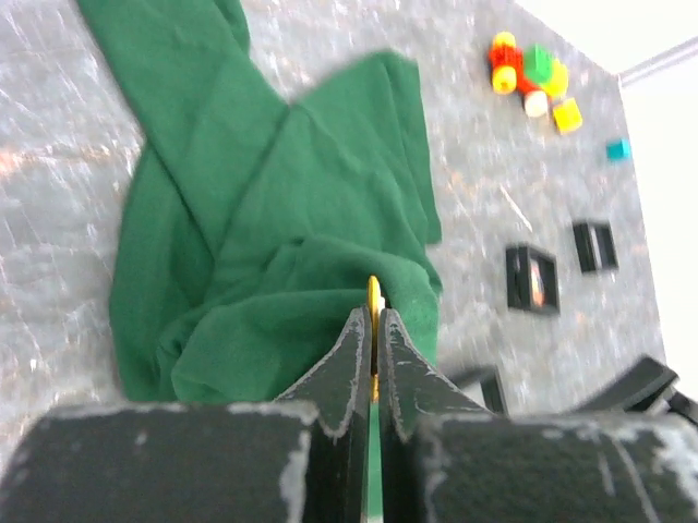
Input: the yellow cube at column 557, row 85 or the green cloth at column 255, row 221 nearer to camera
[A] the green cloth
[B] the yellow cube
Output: A
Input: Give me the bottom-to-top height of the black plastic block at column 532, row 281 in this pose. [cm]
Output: 2.7 cm
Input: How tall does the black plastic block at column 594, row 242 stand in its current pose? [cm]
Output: 1.9 cm
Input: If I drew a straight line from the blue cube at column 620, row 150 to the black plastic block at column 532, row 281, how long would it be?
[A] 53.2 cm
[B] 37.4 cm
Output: B
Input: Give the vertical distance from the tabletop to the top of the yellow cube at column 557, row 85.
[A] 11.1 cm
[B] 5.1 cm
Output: B
